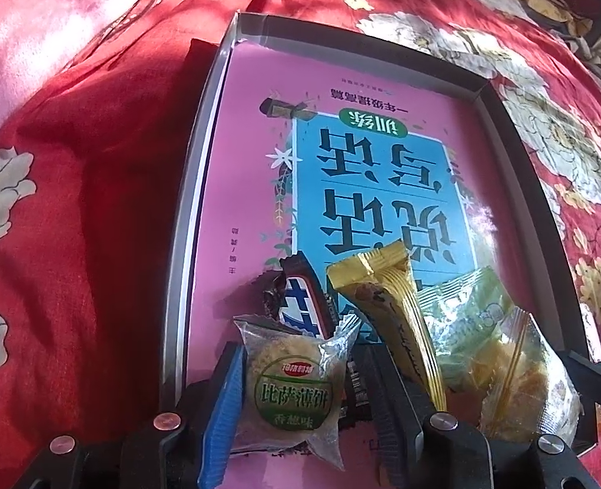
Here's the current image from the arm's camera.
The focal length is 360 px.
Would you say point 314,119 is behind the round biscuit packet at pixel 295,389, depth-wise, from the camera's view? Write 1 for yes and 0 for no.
1
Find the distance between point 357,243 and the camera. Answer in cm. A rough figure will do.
About 19 cm
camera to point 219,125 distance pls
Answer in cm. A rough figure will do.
About 20 cm
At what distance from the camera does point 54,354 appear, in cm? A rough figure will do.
About 13 cm
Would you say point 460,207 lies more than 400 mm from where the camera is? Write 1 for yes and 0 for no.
0
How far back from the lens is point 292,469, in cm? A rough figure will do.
About 13 cm
